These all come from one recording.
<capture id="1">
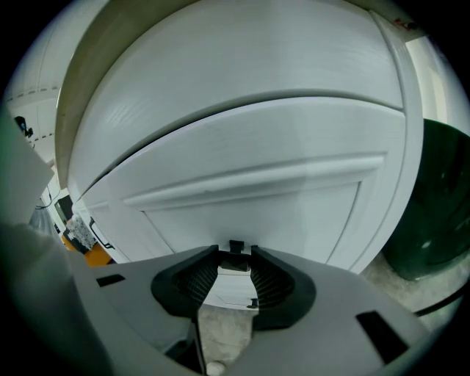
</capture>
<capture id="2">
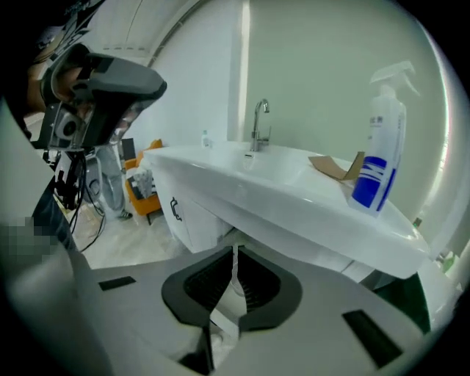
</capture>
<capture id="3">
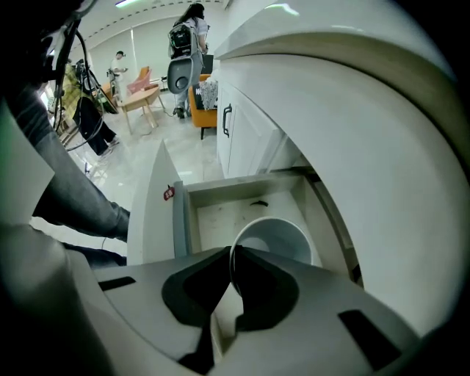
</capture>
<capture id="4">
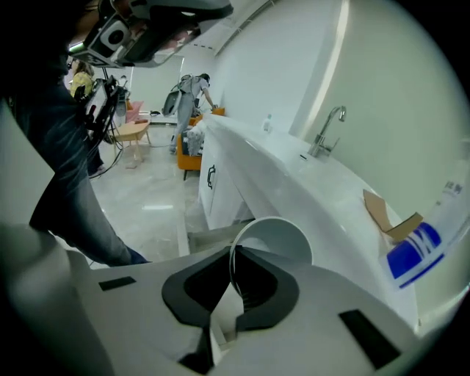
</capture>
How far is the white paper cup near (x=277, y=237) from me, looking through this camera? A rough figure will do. That's 122 mm.
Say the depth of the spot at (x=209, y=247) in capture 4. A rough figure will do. 301 mm, roughly.
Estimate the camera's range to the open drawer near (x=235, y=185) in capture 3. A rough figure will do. 178 mm or so.
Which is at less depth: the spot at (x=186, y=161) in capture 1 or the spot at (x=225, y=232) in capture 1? The closer one is the spot at (x=186, y=161) in capture 1.
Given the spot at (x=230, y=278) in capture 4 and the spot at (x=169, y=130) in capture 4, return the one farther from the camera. That's the spot at (x=169, y=130) in capture 4.
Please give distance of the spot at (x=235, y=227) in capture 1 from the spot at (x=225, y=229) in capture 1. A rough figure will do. About 10 mm, straight-line.
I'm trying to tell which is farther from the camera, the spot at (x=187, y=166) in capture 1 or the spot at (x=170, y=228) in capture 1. I think the spot at (x=170, y=228) in capture 1.
